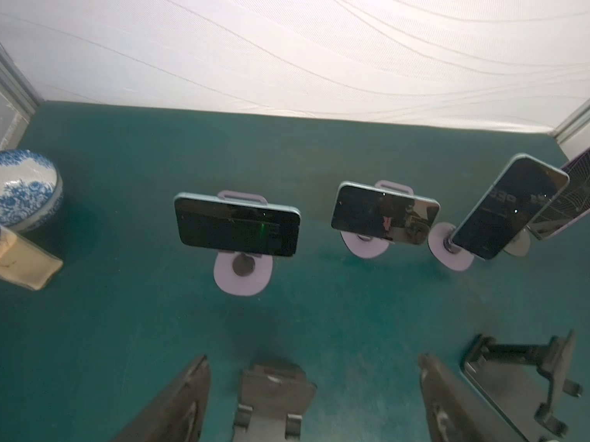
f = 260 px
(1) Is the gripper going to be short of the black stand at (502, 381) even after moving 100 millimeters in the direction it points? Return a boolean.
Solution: True
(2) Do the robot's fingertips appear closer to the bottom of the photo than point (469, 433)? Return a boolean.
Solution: False.
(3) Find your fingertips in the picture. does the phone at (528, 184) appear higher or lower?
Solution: Higher.
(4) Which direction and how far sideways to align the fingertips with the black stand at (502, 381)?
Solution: Right 267 millimeters.
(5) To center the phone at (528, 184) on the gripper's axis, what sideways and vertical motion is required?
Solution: Right 282 millimeters / down 23 millimeters.
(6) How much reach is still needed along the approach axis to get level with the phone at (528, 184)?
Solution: Roughly 257 millimeters.
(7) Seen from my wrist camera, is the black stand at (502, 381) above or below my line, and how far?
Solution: Down 262 millimeters.
